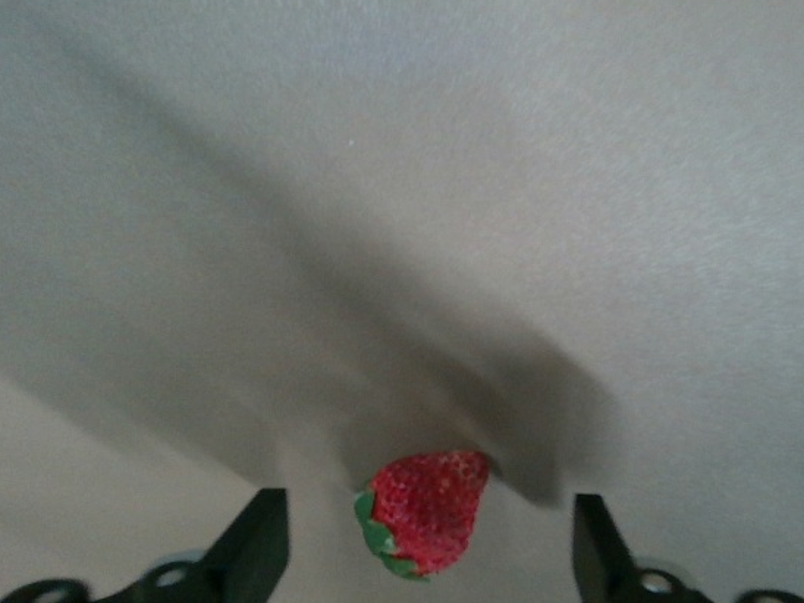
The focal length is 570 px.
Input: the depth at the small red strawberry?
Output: 142 mm
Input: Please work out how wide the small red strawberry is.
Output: 30 mm
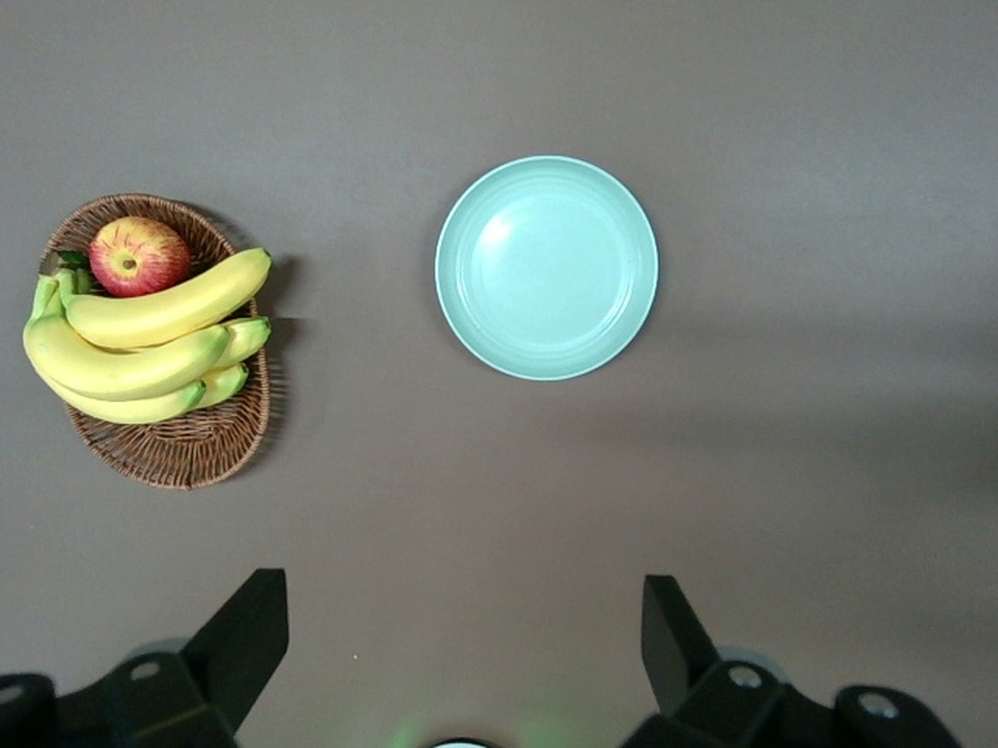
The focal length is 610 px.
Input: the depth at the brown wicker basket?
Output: 603 mm
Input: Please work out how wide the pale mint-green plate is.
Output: 197 mm
